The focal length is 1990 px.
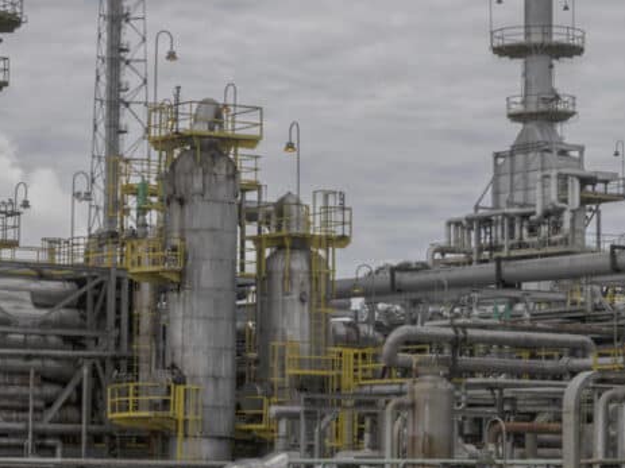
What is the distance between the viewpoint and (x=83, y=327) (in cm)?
4276

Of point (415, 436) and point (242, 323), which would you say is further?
point (242, 323)

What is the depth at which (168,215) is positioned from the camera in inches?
1607

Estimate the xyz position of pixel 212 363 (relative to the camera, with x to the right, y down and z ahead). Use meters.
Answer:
(-2.02, 2.62, 40.39)

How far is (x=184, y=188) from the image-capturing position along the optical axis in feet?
134

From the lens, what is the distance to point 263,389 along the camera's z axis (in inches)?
1635

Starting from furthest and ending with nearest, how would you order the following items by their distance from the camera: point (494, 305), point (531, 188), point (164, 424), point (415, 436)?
point (531, 188) > point (494, 305) > point (164, 424) > point (415, 436)

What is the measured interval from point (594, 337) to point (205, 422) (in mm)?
9526

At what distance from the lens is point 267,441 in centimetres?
4161

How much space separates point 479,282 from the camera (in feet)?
172

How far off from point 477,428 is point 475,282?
38.3ft

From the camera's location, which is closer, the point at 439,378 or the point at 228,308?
the point at 439,378

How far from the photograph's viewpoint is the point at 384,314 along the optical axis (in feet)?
166

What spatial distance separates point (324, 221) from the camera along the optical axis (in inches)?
1682

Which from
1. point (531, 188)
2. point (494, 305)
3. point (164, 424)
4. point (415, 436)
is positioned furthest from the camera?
point (531, 188)

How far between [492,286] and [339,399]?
47.8ft

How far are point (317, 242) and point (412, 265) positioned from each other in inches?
514

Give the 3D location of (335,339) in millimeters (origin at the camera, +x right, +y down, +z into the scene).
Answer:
(500, 2291, 43333)

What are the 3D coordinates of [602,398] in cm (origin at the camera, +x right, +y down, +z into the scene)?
(442, 251, 3015)

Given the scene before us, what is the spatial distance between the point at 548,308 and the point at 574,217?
1125cm

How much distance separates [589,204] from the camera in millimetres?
64880

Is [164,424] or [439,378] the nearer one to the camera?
[439,378]

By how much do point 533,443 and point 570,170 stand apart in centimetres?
2785
